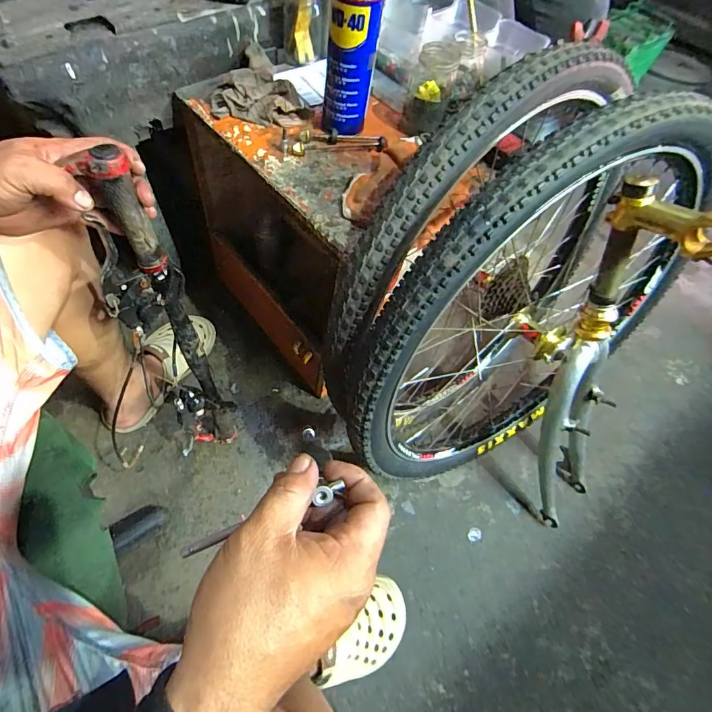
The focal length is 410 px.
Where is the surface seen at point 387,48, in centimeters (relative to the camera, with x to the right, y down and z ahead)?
(4.7, -50.3, 64.1)

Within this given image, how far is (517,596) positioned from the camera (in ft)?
2.623

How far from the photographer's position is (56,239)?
0.415 meters

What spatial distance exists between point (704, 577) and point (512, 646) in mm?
412

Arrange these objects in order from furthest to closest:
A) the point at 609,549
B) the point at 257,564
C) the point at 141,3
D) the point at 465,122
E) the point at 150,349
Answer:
1. the point at 609,549
2. the point at 150,349
3. the point at 141,3
4. the point at 465,122
5. the point at 257,564

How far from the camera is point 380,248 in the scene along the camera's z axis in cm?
44.4

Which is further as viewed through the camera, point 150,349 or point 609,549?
point 609,549

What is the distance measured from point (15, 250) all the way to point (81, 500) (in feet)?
0.988

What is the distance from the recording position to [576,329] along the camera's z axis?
64.3cm

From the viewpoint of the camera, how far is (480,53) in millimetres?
587

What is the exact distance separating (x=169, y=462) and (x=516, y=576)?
68.2 centimetres

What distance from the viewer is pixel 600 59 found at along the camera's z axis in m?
0.486

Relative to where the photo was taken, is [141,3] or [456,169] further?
[141,3]

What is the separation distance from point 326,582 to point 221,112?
2.078 feet

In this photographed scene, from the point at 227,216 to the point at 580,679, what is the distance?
1.043 metres

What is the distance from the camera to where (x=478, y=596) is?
0.790 metres

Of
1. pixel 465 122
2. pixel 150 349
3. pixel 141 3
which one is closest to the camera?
pixel 465 122

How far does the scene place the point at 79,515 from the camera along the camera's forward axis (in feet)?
1.542

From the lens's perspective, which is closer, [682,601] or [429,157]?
[429,157]

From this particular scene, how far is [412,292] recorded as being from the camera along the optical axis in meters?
0.421

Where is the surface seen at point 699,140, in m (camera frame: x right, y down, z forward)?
(0.381, -0.247, 0.492)

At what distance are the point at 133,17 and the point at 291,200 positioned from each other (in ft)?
1.211

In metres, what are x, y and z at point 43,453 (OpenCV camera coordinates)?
(-0.394, 0.120, 0.482)
